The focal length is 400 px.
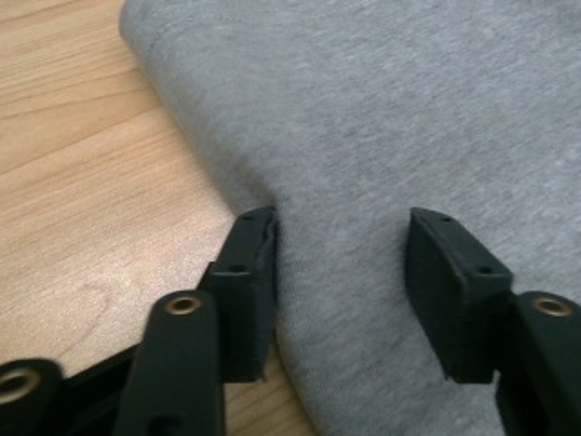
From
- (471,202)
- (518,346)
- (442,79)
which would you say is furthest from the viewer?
(442,79)

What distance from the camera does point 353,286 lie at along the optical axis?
0.297ft

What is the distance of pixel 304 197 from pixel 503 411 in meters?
0.060

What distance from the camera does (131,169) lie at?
0.124m

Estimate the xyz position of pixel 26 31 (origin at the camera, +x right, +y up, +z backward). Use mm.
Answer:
(-95, 67, -144)

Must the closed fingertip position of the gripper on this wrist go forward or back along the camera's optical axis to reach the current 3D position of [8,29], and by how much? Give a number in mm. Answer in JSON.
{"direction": "forward", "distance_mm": 31}

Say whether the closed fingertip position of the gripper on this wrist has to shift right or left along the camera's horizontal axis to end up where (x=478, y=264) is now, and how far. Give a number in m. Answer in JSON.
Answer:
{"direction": "right", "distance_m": 0.020}

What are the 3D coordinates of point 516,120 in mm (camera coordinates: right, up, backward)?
(66, 28, -112)

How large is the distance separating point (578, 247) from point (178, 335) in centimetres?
9.5

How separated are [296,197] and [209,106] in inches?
1.29

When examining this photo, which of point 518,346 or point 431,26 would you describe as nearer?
point 518,346

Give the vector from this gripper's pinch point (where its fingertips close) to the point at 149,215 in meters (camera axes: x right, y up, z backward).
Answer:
(-0.055, 0.008, -0.005)

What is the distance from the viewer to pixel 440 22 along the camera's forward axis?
133 millimetres

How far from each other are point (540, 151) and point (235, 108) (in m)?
0.084

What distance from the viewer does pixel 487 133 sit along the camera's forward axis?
0.110 meters

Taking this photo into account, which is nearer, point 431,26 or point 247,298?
point 247,298

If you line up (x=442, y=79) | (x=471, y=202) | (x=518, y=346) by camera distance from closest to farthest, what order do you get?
(x=518, y=346) < (x=471, y=202) < (x=442, y=79)

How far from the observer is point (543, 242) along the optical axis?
95mm

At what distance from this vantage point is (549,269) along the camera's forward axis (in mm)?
93

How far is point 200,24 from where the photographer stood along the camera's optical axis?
0.370ft

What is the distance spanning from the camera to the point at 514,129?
0.110 m

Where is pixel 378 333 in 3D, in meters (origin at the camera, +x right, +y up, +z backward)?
(0.019, -0.025, -0.086)

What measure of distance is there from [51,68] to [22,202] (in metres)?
0.051

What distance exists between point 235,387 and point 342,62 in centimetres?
9.9

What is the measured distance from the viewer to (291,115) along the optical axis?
10.7cm

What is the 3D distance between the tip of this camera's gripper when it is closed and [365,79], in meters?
0.051

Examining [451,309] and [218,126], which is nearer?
[451,309]
